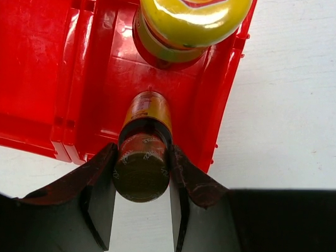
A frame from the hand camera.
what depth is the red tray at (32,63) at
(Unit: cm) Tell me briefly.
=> I'd estimate 25.9 centimeters.
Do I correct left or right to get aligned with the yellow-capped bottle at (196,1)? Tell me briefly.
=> For the yellow-capped bottle at (196,1), it's right.
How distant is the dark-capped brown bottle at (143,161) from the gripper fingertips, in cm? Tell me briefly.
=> Around 3.2 centimeters to the dark-capped brown bottle at (143,161).
